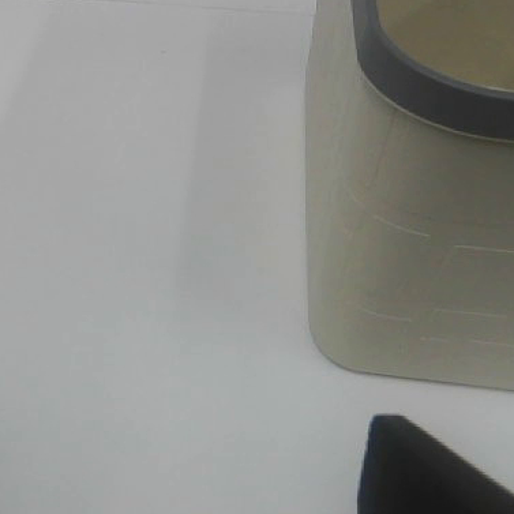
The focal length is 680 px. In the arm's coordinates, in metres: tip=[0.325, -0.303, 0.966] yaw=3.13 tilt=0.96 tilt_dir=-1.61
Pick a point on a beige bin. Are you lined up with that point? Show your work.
Beige bin: at (456, 96)
Going straight down, the gripper lands: below the picture
Offset right in the picture ≈ 0.110 m
Offset up in the picture ≈ 0.159 m
Picture right, in the arm's axes = (cos(yaw), sin(yaw)) = (cos(3.13), sin(3.13)) = (-1.000, 0.012)
Picture up, in the arm's axes = (-sin(yaw), cos(yaw)) = (-0.012, -1.000)
Move = offset right · picture right + offset up · picture up = 0.110 · (-1.000, 0.012) + 0.159 · (-0.012, -1.000) = (-0.112, -0.158) m
Target = tip + move = (0.325, -0.303) + (-0.112, -0.158) = (0.213, -0.461) m
Length of the move = √((-0.112)² + (-0.158)²) = 0.194 m
Lined up (within 0.02 m)? 0.194 ≥ 0.02, so no
